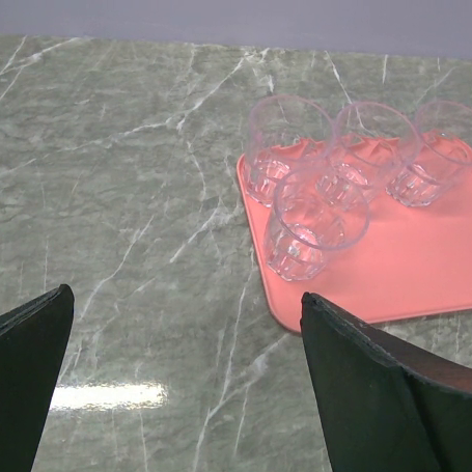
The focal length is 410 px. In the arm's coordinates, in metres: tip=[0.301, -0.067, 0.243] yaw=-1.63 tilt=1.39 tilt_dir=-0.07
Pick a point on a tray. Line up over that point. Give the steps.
Tray: pixel (455, 254)
Where the gripper would land: (167, 401)
Gap right in the picture: about 0.305 m
Gap up in the picture: about 0.159 m
Picture right, in the arm's axes = (cos(yaw), sin(yaw)) = (cos(-1.63), sin(-1.63)) = (-0.059, -0.998)
Picture up, in the arm's axes = (-sin(yaw), cos(yaw)) = (0.998, -0.059)
Move = gap right * picture right + gap up * picture up = 0.305 * (-0.059, -0.998) + 0.159 * (0.998, -0.059) = (0.141, -0.314) m
Goal = tip + move = (0.301, -0.067) + (0.141, -0.314) = (0.442, -0.381) m
Length of the move = sqrt(0.141^2 + (-0.314)^2) = 0.344 m
Lined up already (within 0.02 m)? 0.344 >= 0.02, so no
